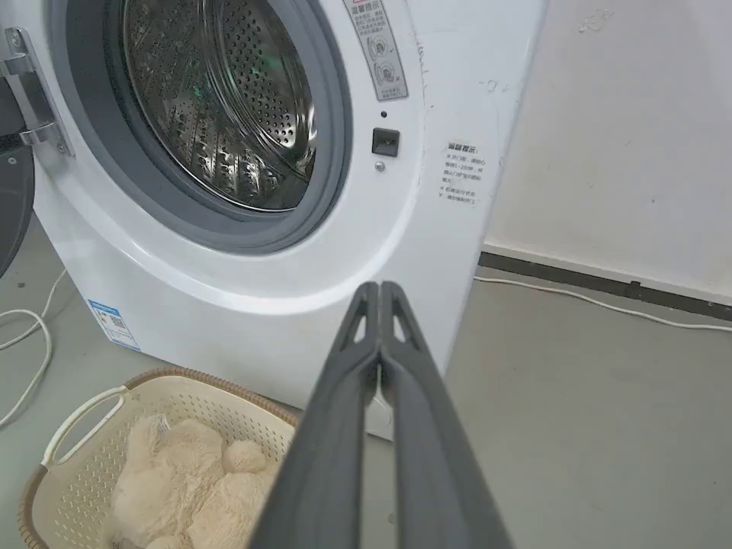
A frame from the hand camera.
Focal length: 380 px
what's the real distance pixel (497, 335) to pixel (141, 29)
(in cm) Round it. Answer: 77 centimetres
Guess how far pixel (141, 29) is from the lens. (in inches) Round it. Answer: 17 inches
